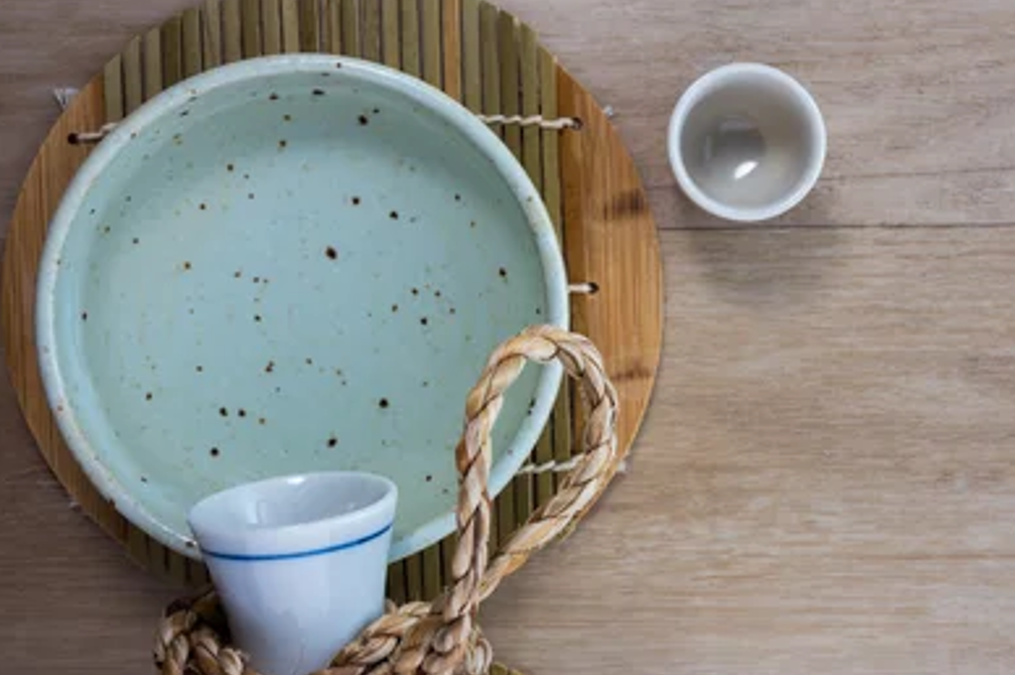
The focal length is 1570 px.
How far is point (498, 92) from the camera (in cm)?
49.2
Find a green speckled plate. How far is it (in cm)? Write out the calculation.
Pixel: (294, 291)
Edges: (43, 354), (550, 228)
Span in the image = √((550 − 43)² + (354 − 228)²) = 522 px
Actual span ≈ 15.9 cm
Depth = focal length × actual span ÷ span in the image = 1570 × 15.9 ÷ 522 = 47.8 cm
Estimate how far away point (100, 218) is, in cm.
46.1
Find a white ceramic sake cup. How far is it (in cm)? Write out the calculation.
Pixel: (746, 142)
Edges: (668, 124), (825, 160)
Span in the image = √((825 − 668)² + (160 − 124)²) = 161 px
Actual span ≈ 5.2 cm
Depth = focal length × actual span ÷ span in the image = 1570 × 5.2 ÷ 161 = 50.7 cm
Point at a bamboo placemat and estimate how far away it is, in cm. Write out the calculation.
Pixel: (443, 61)
Edges: (30, 171), (647, 207)
Span in the image = √((647 − 30)² + (207 − 171)²) = 618 px
Actual span ≈ 19.3 cm
Depth = focal length × actual span ÷ span in the image = 1570 × 19.3 ÷ 618 = 49.0 cm
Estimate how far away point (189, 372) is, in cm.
47.6
